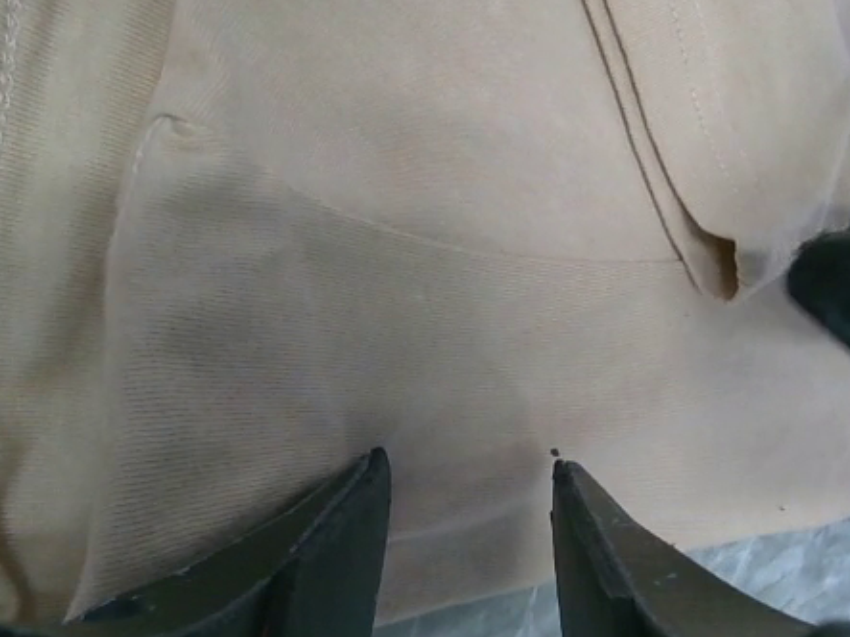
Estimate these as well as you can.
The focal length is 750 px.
What about the tan cloth at pixel x=436, y=188, within 140 mm of the jaw tips?
=> yes
